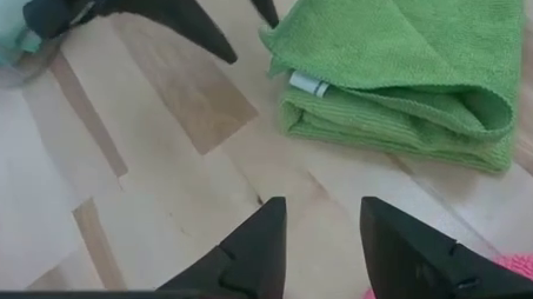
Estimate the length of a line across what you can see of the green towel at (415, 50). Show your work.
Real size: about 15.2 cm
Edge pixels: (261, 32), (521, 63)
Apparent size = sqrt((521 - 261)^2 + (63 - 32)^2) = 262 px
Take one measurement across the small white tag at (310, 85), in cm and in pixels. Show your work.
Real size: about 2.0 cm
Edge pixels: (291, 77), (325, 91)
Apparent size = sqrt((325 - 291)^2 + (91 - 77)^2) = 37 px
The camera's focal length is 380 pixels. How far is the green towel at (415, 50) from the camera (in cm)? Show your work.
Depth = focal length * real size / apparent size = 380 * 15.2 / 262 = 22.0 cm
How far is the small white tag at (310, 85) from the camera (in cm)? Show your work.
Depth = focal length * real size / apparent size = 380 * 2.0 / 37 = 20.5 cm
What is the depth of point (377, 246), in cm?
9.1
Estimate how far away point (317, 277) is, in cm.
19.5
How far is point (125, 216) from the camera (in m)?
0.234
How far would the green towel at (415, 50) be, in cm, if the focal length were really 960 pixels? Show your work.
Depth = focal length * real size / apparent size = 960 * 15.2 / 262 = 55.7 cm
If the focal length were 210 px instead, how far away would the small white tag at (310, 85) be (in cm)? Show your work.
Depth = focal length * real size / apparent size = 210 * 2.0 / 37 = 11.4 cm
